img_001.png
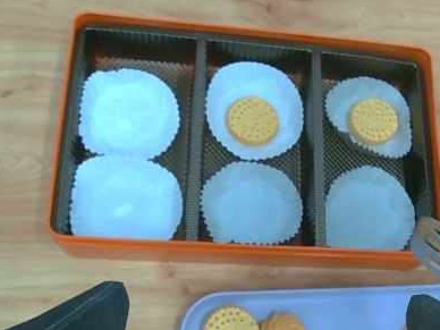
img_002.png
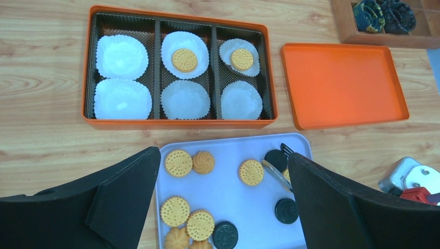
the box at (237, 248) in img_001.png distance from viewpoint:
0.382 m.
